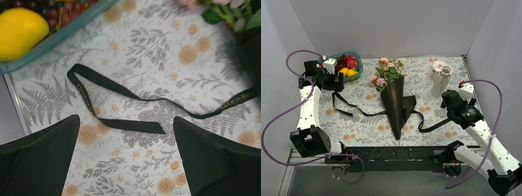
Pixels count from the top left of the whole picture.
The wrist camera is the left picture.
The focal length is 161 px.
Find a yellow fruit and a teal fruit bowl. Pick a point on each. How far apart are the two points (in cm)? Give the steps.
Yellow fruit: at (20, 33), depth ≈ 25.0 cm
Teal fruit bowl: at (56, 38), depth ≈ 26.1 cm
Difference in the image plane ≈ 5.3 cm
Depth difference = 26.1 - 25.0 = 1.1 cm
Distance = √(difference in the image plane² + depth difference²) = √(5.3² + 1.1²) = 5.4 cm
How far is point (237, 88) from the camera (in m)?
0.350
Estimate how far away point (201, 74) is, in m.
0.346
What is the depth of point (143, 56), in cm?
34.1
